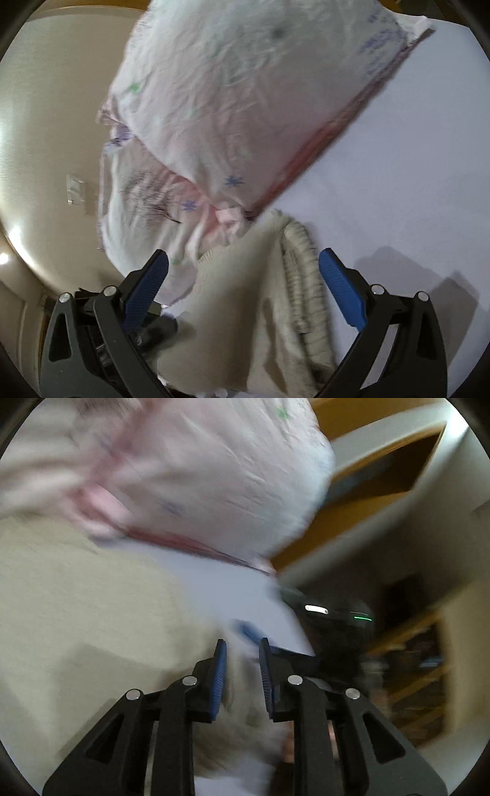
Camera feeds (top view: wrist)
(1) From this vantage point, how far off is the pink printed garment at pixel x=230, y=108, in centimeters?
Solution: Approx. 19.4 centimetres.
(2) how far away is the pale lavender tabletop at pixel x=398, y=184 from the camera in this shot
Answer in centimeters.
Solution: Approx. 12.3 centimetres.
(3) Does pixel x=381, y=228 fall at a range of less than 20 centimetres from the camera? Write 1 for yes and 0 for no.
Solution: 1
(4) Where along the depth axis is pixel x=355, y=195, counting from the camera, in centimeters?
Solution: Approx. 16.4 centimetres.
